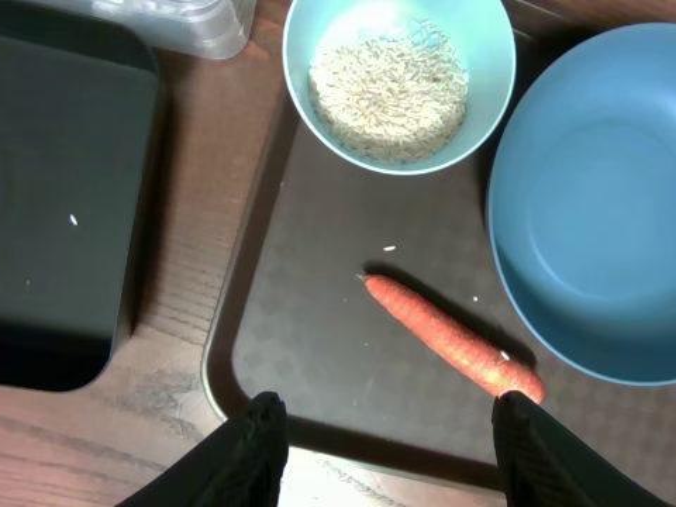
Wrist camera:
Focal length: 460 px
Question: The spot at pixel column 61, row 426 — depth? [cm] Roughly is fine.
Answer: 29 cm

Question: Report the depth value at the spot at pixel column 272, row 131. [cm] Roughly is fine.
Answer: 28 cm

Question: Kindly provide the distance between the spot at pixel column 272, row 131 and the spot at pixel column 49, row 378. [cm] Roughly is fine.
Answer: 18 cm

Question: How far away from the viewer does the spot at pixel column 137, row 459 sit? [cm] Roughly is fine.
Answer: 29 cm

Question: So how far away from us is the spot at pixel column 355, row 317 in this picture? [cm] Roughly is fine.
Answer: 28 cm

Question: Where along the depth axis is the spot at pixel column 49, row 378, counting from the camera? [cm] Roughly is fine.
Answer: 26 cm

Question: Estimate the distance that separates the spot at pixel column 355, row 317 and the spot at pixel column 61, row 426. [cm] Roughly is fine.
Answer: 19 cm

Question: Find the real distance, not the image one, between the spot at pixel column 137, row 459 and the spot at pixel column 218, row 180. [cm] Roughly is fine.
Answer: 18 cm

